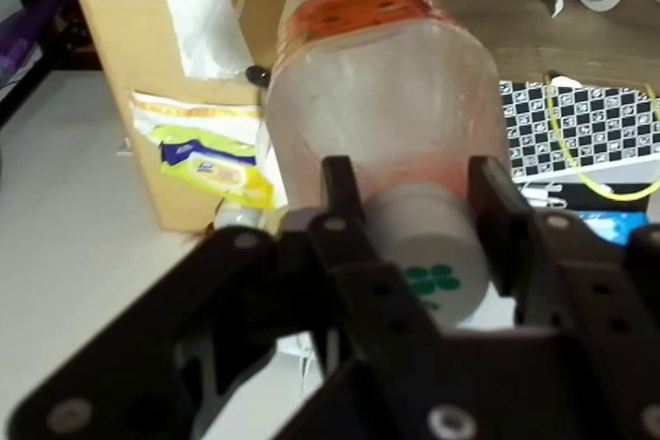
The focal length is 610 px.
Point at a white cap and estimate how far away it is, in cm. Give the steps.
Location: (421, 218)
Endpoints: (389, 189), (481, 299)
Size in the image = sqrt((481 - 389)^2 + (299 - 189)^2) = 143 px
True size: about 3.5 cm
Distance from the camera = focal length * true size / size in the image = 610 * 3.5 / 143 = 14.9 cm
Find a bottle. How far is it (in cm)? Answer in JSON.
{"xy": [384, 90], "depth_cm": 18.1}
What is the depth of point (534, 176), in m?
0.953
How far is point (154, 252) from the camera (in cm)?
122.0
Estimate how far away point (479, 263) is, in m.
0.147
